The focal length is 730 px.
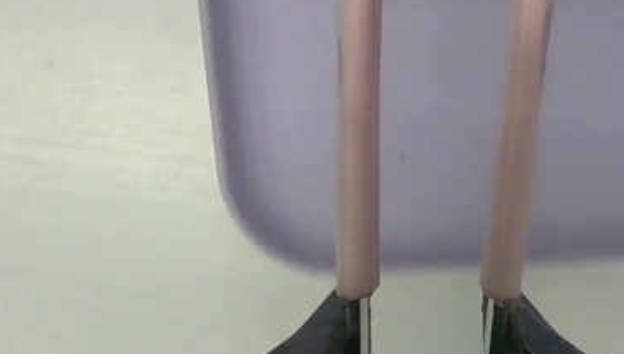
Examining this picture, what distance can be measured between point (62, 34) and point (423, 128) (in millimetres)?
111

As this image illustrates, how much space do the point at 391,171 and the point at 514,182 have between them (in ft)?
0.360

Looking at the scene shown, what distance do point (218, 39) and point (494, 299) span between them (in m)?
0.132

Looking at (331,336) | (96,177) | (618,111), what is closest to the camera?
(331,336)

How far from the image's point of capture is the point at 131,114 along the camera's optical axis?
0.775 feet

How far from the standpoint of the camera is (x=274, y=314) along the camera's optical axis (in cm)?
25.1

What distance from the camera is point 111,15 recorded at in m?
0.229

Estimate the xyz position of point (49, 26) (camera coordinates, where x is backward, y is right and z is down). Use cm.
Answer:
(-23.1, -7.6, -4.4)

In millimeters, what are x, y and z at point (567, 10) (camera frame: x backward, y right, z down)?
(-214, 78, -51)

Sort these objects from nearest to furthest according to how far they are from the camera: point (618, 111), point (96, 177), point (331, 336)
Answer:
point (331, 336)
point (618, 111)
point (96, 177)

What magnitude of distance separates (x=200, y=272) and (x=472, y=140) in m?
0.100

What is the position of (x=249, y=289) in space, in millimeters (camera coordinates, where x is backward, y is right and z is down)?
(-249, -20, 38)

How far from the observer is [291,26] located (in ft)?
0.730

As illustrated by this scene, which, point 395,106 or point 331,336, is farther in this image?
point 395,106

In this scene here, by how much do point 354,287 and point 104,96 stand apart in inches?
5.34

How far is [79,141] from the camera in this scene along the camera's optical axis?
0.788ft

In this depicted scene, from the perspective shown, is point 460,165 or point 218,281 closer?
point 460,165

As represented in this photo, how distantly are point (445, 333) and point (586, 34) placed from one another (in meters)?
0.111

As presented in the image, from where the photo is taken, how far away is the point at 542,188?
229 millimetres

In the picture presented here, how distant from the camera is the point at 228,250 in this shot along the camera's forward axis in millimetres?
246

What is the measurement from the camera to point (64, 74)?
0.770 feet

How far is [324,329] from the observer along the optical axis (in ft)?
0.361
